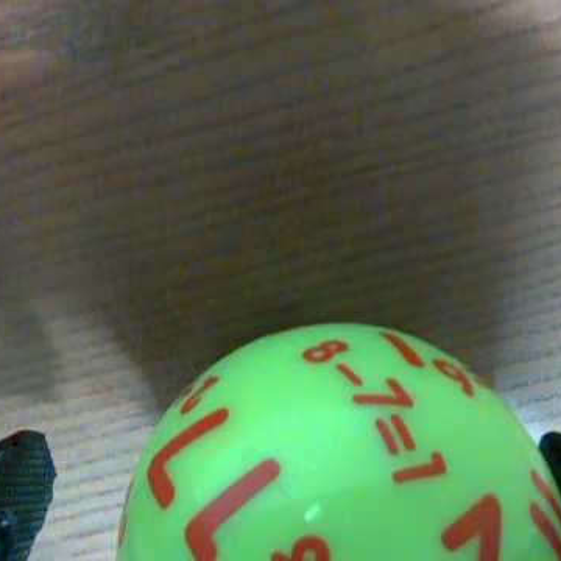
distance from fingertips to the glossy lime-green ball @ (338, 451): 0.038 m
